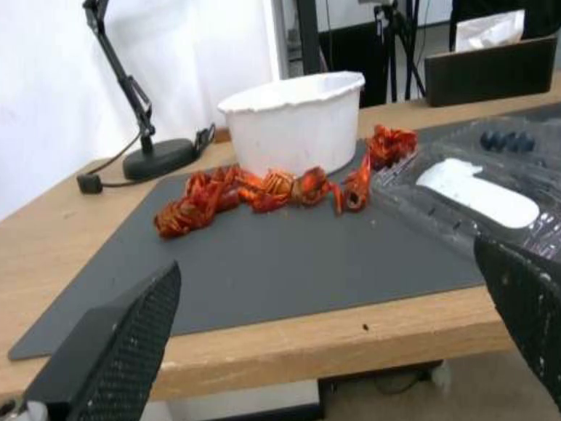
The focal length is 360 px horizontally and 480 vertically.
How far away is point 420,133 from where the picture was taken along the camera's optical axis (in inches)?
24.01

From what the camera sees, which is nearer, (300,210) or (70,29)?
(300,210)

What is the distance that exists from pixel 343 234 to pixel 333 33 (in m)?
2.612

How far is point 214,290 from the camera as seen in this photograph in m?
0.330

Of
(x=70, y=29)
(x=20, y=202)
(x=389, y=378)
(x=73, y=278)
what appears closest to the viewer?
(x=73, y=278)

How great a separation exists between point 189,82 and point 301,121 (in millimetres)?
487

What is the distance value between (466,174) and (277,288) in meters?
0.211

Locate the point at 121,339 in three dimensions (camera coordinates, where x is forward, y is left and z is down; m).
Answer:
(0.083, 0.037, 0.023)

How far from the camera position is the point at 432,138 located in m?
0.573

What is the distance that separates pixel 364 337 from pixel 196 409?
1099mm

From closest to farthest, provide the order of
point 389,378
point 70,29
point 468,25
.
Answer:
point 468,25 → point 70,29 → point 389,378

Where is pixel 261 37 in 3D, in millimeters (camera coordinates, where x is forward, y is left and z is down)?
(788, 40, -285)

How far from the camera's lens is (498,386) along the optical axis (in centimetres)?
111.8

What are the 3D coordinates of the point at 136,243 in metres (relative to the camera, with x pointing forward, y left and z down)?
(0.452, 0.182, 0.032)

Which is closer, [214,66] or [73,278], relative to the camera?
[73,278]

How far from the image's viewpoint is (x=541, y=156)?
1.303 ft

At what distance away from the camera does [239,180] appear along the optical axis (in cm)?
51.8

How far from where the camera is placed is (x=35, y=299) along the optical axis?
387mm

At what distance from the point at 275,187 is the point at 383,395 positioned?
0.939 meters

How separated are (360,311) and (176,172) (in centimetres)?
51.9

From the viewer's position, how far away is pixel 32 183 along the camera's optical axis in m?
0.959

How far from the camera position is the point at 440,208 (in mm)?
344
